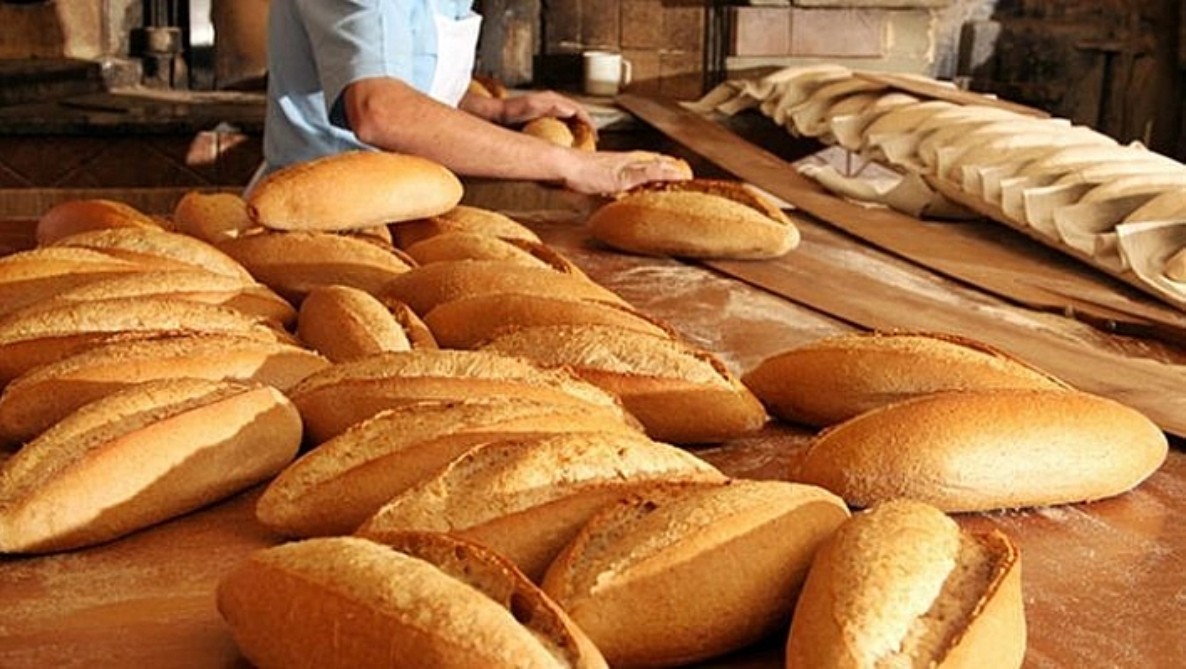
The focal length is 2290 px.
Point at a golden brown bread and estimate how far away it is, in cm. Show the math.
Pixel: (404, 456)
Edges: (257, 507), (615, 413)
Apparent size = sqrt((615 - 257)**2 + (507 - 413)**2) = 370 px
True size ~ 27.0 cm
Distance = focal length * true size / apparent size = 2290 * 27.0 / 370 = 167.1 cm
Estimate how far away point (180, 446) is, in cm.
168.9
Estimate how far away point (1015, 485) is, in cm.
172.0
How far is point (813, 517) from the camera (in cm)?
158.8
